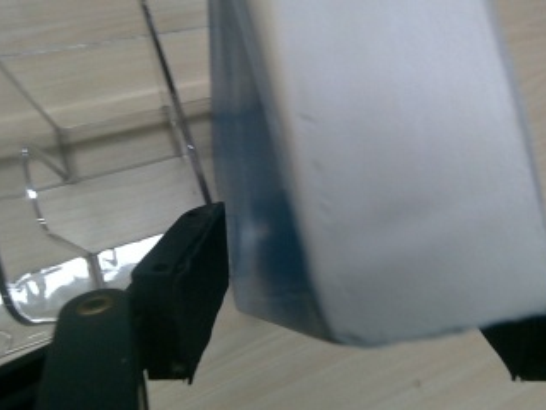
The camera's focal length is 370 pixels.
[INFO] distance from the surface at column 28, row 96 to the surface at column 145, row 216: 10.2 centimetres.
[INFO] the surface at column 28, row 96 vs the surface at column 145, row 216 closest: The surface at column 28, row 96.
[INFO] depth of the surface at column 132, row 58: 30.7 centimetres.
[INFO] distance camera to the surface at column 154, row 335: 7.1 centimetres.
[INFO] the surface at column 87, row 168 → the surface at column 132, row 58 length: 9.8 centimetres.
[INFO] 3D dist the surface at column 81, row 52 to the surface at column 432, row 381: 37.7 centimetres.
